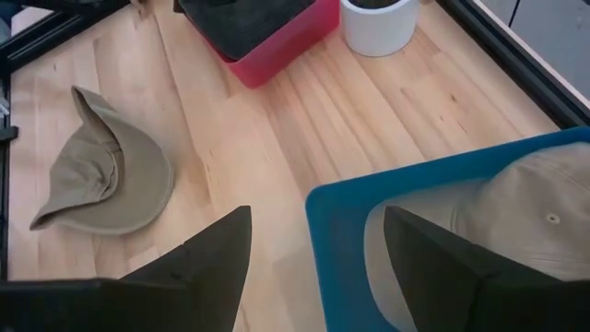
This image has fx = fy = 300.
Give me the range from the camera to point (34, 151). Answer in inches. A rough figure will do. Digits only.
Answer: 20
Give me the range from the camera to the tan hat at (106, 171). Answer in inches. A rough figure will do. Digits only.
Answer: 17
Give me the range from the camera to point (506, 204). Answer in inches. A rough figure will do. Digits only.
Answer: 9
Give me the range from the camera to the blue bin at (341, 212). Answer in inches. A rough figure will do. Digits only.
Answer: 13
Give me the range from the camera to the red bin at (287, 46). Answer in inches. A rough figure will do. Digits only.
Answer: 16
